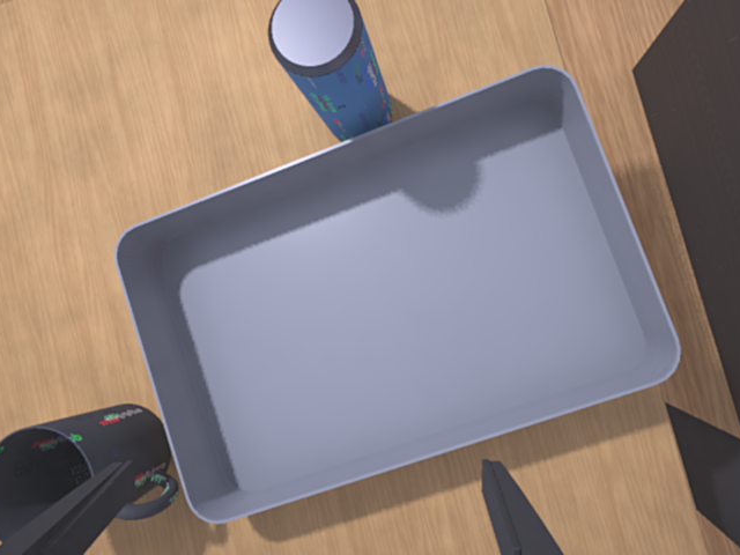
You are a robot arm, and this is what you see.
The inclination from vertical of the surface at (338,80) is 0 deg.
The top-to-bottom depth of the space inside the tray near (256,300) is 5.5 cm.
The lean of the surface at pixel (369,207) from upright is 90 deg.
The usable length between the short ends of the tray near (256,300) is 33.5 cm.
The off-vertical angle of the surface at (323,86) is 0 deg.
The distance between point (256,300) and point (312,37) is 21.0 cm.
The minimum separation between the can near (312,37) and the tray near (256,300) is 1.1 cm.
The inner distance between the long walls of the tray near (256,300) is 21.3 cm.
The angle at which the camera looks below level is 80 deg.
